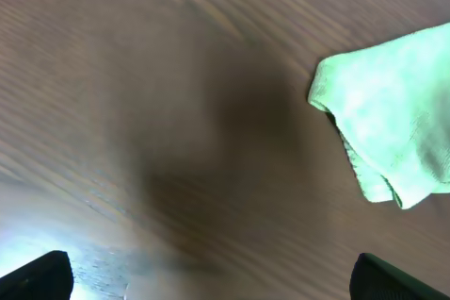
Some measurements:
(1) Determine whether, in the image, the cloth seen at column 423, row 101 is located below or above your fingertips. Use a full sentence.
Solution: In the image, the cloth seen at column 423, row 101 is above the fingertips.
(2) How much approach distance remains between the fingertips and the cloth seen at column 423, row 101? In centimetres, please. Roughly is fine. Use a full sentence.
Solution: The along-axis distance from the fingertips to the cloth seen at column 423, row 101 works out to 21cm.
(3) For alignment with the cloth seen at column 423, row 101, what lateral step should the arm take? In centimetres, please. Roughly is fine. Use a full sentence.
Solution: The left/right gap between the gripper fingers and the cloth seen at column 423, row 101 measures 20cm to the right.
